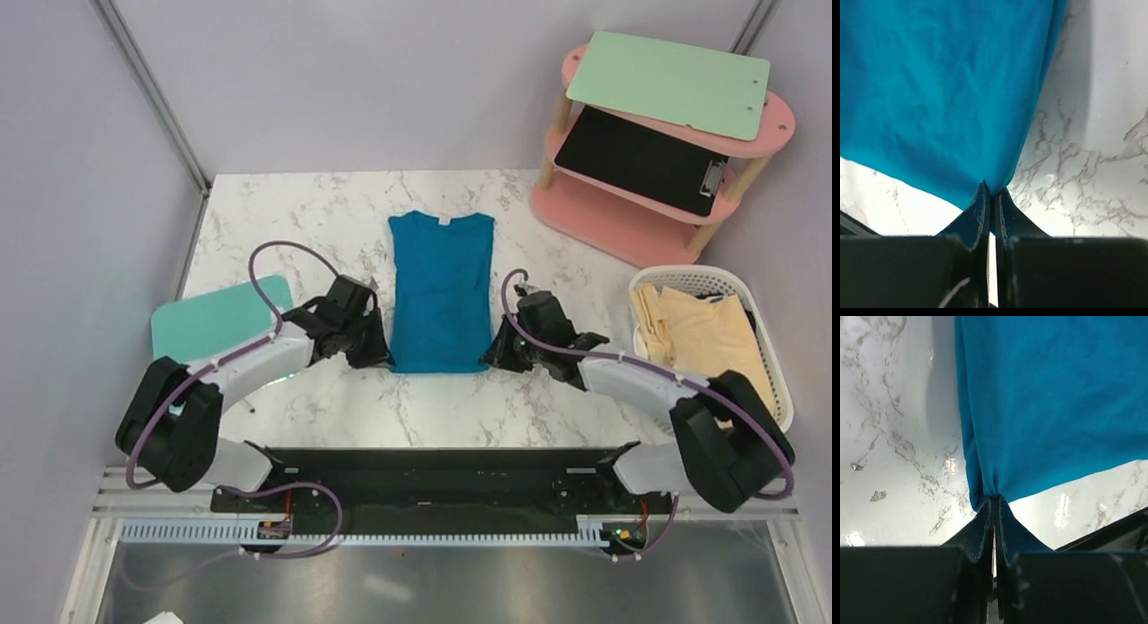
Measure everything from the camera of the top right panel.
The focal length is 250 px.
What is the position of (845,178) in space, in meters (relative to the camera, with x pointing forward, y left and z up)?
(0.354, 0.209, -0.035)

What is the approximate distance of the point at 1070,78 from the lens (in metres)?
0.147

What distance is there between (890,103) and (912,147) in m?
0.045

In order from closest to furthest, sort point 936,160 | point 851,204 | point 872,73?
point 936,160, point 872,73, point 851,204

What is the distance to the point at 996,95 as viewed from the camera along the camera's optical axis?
160 millimetres

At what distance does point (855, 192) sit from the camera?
1.149 feet

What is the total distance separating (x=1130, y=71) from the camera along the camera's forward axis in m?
0.129

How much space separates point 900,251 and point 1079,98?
0.138m

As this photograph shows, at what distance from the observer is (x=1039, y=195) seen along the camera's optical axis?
182mm

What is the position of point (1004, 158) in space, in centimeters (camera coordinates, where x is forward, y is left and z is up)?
(15.4, -0.7, -0.3)

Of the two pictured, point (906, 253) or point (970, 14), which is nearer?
point (906, 253)

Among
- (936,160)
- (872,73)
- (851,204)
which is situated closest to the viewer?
(936,160)

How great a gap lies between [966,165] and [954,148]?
0.016m

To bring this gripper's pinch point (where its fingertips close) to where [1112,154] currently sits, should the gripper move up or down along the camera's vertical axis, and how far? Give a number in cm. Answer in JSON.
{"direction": "up", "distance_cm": 2.1}

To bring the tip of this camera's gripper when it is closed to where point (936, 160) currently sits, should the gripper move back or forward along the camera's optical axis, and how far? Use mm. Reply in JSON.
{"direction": "forward", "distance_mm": 46}

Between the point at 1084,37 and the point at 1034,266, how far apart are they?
138 mm

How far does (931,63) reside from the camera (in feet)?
0.612

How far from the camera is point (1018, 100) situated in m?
0.149

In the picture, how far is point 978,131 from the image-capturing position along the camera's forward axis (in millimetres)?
174

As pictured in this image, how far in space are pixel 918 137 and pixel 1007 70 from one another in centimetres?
9.3

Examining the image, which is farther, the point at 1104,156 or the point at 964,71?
the point at 964,71

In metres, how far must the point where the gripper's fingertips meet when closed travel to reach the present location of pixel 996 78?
0.070

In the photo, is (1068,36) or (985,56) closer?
(1068,36)

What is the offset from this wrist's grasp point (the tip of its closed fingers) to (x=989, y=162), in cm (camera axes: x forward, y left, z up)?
(1.4, 0.3, 1.5)

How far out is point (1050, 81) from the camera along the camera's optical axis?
15.4cm

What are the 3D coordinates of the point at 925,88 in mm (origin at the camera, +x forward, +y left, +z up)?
(195, 53, 50)

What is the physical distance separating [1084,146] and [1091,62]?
0.049 meters
